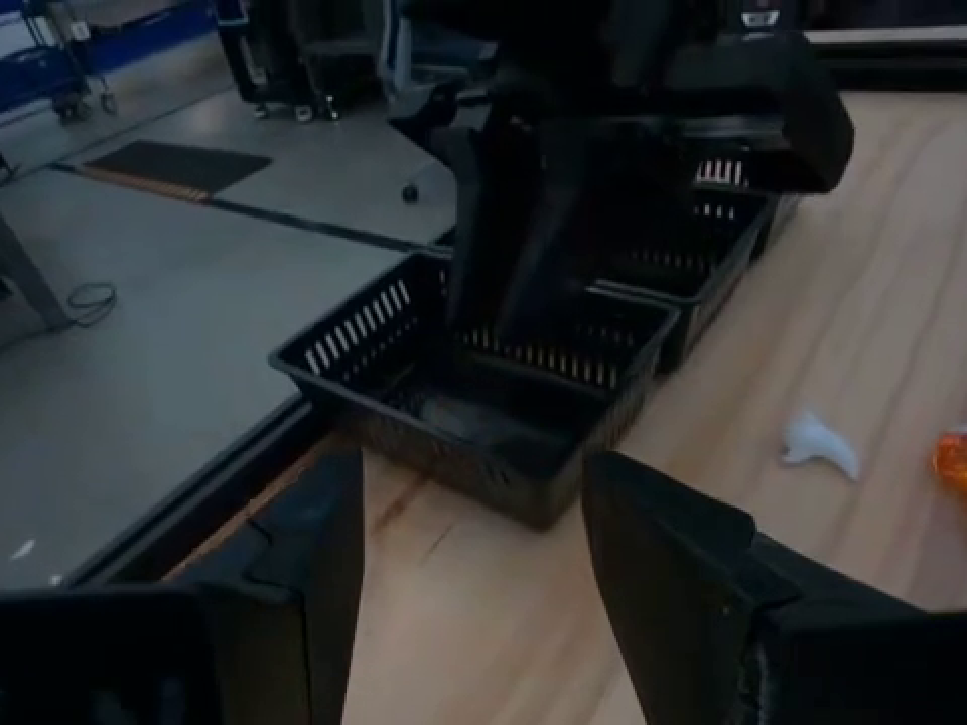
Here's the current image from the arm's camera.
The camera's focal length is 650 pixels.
> Along the approach axis only, how far from the fingertips to the black basket located at (490, 413)?
a. 1.4 inches
b. 7.9 inches
c. 2.4 inches
d. 4.4 inches
b
